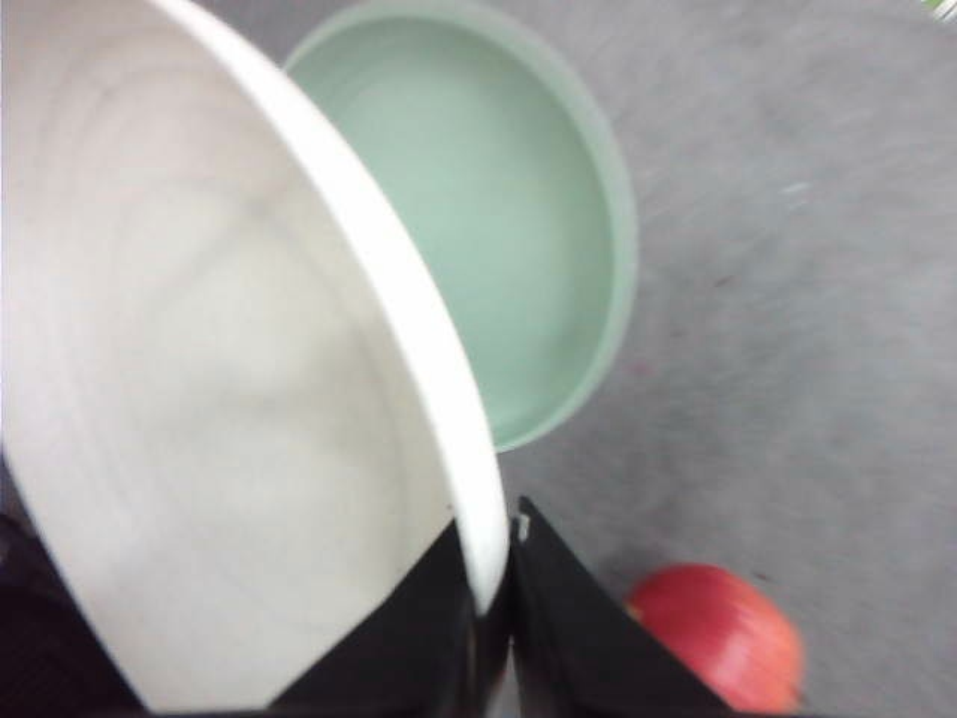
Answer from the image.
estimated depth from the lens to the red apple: 0.293 m
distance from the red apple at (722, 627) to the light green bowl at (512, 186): 0.211 m
